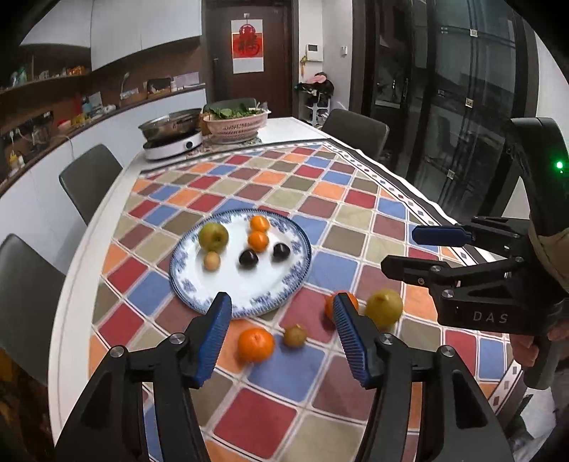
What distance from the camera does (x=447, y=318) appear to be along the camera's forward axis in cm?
8.6

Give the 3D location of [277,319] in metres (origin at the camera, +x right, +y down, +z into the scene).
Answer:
(-0.006, 0.096, 0.259)

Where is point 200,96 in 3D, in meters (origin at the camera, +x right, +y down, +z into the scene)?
(-0.702, -1.239, 1.476)

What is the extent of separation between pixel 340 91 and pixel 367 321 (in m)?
2.25

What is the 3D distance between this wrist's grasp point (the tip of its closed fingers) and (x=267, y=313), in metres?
0.15

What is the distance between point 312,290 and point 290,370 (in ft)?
0.38

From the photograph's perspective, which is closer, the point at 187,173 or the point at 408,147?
the point at 187,173

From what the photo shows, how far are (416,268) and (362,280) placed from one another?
18.1cm

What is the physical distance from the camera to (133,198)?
494 mm

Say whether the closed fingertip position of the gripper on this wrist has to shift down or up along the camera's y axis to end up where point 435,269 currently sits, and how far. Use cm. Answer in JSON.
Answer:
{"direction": "up", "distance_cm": 1.9}

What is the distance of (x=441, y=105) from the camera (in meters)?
0.91

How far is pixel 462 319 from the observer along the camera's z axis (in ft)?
0.26

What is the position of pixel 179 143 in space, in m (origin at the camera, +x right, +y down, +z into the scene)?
(-0.363, -0.349, 0.657)

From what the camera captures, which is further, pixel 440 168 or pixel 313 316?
pixel 440 168

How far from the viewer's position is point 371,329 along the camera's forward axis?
0.279 feet

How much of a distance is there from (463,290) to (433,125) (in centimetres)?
154.0

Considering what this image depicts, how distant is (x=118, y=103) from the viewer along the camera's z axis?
1280 mm

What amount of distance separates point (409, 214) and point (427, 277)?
1.230 ft

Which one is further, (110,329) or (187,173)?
(187,173)

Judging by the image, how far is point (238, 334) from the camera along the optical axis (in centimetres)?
24.4

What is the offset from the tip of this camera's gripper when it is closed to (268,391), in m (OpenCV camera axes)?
(-0.014, 0.124, 0.062)

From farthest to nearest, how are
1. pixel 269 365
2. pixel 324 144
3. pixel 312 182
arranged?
1. pixel 324 144
2. pixel 312 182
3. pixel 269 365

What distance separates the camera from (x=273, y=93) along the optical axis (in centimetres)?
204.0

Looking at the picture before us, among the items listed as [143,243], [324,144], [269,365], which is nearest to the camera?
[269,365]

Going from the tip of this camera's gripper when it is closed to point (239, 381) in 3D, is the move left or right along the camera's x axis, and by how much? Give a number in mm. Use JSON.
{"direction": "left", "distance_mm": 46}

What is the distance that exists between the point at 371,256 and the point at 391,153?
166.8 cm

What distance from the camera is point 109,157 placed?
0.71 metres
